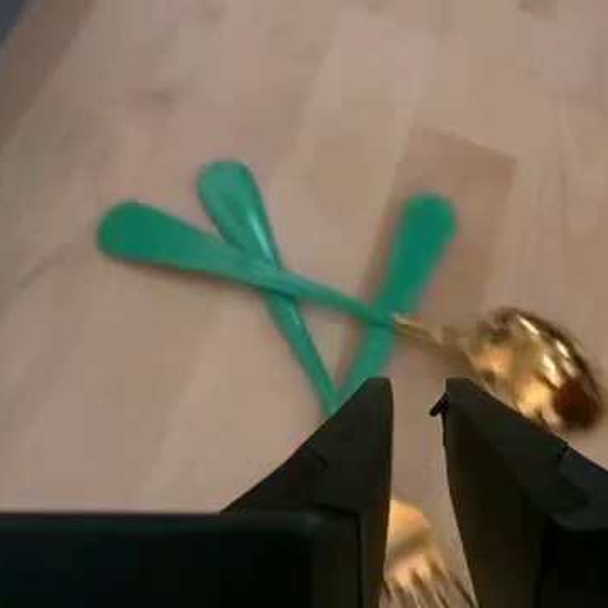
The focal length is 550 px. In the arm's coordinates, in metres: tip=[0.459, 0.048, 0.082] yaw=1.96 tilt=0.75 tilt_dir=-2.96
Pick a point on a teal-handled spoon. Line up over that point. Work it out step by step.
Teal-handled spoon: at (230, 196)
Where the gripper would land: (356, 456)
Offset right in the picture ≈ -0.050 m
Offset up in the picture ≈ 0.095 m
Picture right, in the arm's axes = (cos(yaw), sin(yaw)) = (cos(1.96), sin(1.96)) = (-0.379, 0.925)
Picture up, in the arm's axes = (-sin(yaw), cos(yaw)) = (-0.925, -0.379)
Move = offset right * picture right + offset up * picture up = -0.050 * (-0.379, 0.925) + 0.095 * (-0.925, -0.379) = (-0.069, -0.082) m
Goal = tip + move = (0.459, 0.048) + (-0.069, -0.082) = (0.390, -0.034) m
Length of the move = sqrt((-0.069)^2 + (-0.082)^2) = 0.107 m
Lined up before the move (within 0.02 m)? 0.107 >= 0.02, so no
